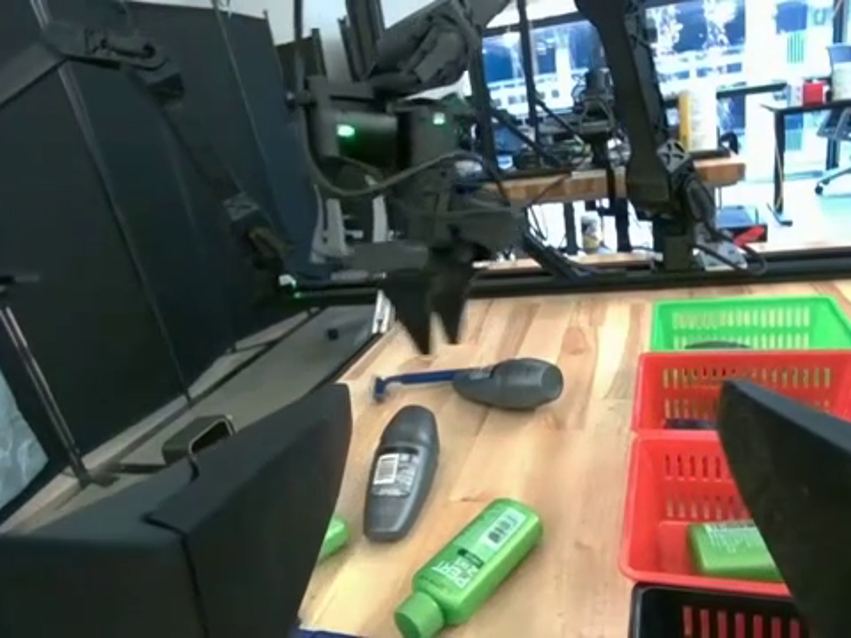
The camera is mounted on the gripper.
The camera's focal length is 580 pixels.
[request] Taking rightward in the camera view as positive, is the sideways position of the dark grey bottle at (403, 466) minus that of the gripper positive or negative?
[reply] negative
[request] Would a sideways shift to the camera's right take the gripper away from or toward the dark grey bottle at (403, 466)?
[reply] away from
